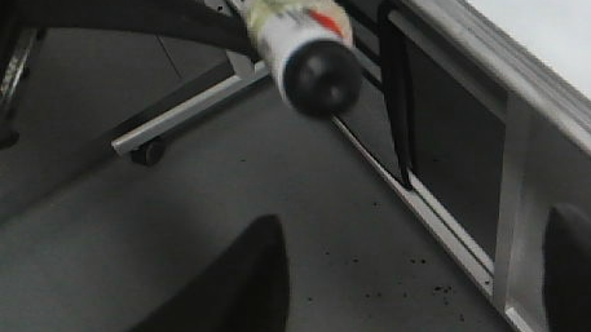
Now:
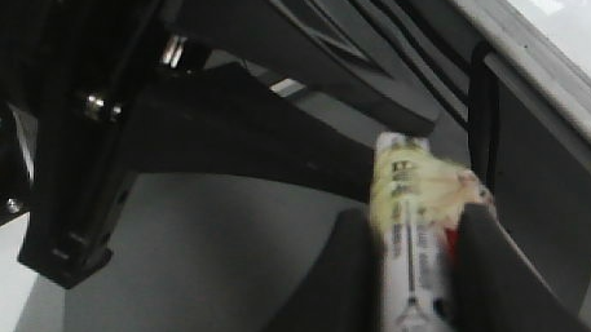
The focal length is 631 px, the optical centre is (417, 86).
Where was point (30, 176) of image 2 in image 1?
out of view
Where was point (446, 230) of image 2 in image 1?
moved
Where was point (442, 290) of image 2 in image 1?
moved
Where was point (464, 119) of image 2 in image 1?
[379, 80]
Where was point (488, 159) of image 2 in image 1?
[405, 118]
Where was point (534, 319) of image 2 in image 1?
on the gripper
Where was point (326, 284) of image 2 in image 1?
on the gripper
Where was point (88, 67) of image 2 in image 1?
out of view
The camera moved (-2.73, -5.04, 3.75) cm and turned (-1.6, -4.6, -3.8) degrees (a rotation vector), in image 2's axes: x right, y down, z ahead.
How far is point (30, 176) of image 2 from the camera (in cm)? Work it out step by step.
In image 1: out of view, so can't triangulate
Depth ~ 17.9 cm
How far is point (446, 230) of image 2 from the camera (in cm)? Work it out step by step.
In image 1: it moved, so can't triangulate
Depth ~ 11.0 cm
